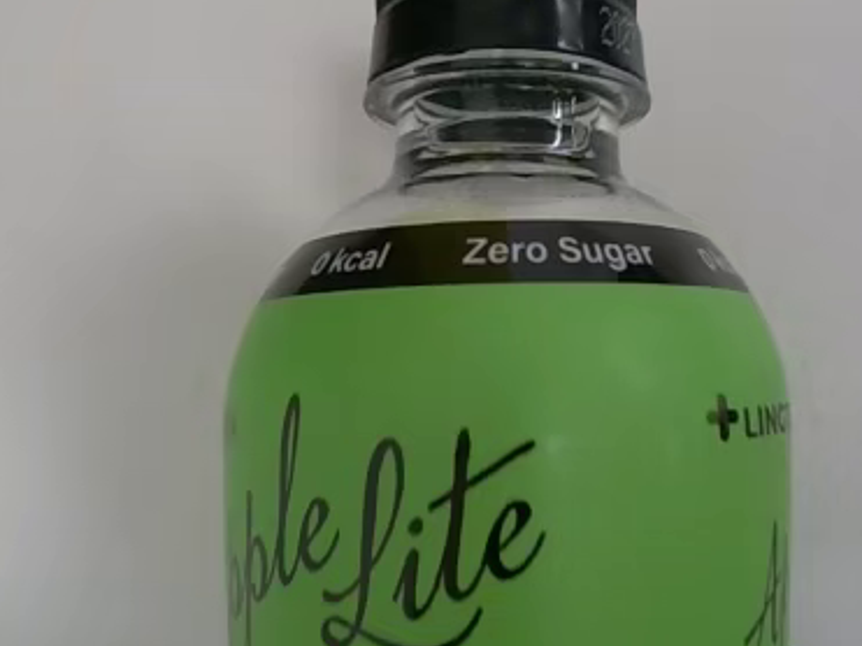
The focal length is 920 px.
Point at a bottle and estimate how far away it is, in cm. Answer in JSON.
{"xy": [507, 507], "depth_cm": 7.7}
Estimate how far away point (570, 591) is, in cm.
7.8
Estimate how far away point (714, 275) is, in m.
0.093
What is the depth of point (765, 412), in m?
0.090
